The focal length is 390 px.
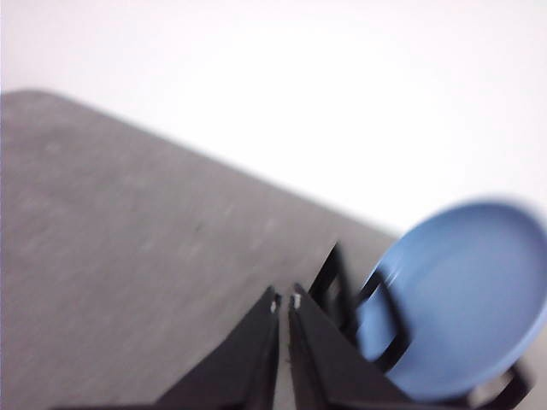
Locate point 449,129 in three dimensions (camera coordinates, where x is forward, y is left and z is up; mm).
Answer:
(685, -290, 132)

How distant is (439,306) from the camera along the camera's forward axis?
37.0 centimetres

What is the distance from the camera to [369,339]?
0.381 m

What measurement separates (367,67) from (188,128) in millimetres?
339

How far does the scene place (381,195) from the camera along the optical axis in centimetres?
75.9

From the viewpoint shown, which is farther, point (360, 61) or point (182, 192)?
point (360, 61)

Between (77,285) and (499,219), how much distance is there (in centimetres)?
38.1

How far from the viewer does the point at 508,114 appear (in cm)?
66.0

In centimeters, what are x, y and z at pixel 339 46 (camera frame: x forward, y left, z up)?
(64.7, -9.1, 26.3)

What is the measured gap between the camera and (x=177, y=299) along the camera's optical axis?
35.4cm

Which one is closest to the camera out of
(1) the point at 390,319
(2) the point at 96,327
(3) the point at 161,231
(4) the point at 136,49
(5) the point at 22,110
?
(2) the point at 96,327

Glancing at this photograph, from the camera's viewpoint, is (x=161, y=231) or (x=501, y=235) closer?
(x=501, y=235)

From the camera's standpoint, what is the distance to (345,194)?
76.3cm

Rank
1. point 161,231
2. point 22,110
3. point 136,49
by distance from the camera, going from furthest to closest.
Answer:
1. point 136,49
2. point 22,110
3. point 161,231

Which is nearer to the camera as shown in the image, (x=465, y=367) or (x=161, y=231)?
(x=465, y=367)

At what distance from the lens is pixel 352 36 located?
2.092 feet

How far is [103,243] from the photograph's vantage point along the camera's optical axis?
1.259 ft

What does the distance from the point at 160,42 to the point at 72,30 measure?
15.5 cm

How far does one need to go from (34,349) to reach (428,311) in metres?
0.326

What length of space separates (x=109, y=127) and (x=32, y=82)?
18.1cm

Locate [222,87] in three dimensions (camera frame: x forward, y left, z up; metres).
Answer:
(0.696, 0.111, 0.209)

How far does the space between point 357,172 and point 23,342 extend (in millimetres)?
599

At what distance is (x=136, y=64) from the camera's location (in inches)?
27.18
